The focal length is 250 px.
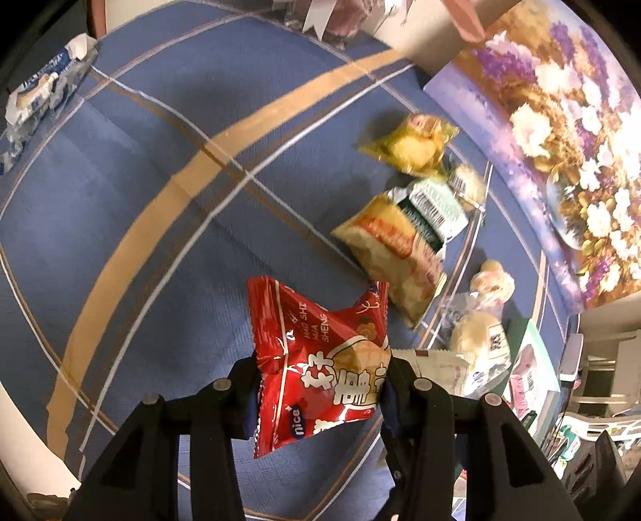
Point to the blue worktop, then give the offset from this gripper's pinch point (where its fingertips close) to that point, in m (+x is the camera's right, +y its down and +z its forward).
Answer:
[160, 200], offset (-0.109, -0.086, 0.008)

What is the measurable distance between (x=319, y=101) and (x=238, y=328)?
211mm

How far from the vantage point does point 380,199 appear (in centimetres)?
15.6

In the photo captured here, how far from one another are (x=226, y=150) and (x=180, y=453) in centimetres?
22.4

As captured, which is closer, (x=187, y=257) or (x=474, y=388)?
(x=187, y=257)

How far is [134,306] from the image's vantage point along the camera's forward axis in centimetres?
12.5

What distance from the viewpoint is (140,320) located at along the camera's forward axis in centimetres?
12.5

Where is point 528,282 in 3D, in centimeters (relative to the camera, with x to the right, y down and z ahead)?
(31.8, 1.2, 27.4)

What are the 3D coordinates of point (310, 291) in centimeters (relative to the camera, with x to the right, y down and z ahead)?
(-0.6, 1.1, 16.5)

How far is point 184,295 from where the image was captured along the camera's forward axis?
0.14 m

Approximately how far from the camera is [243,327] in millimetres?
148

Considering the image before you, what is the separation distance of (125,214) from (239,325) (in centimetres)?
11.4

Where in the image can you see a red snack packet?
(321, 361)

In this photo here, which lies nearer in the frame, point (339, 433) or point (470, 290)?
point (339, 433)

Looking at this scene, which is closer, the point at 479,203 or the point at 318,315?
the point at 318,315

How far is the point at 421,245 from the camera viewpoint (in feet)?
0.53

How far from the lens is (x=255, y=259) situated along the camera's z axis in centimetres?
15.6

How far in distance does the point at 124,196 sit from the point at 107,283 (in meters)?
0.06

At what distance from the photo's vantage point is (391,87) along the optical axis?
0.24m
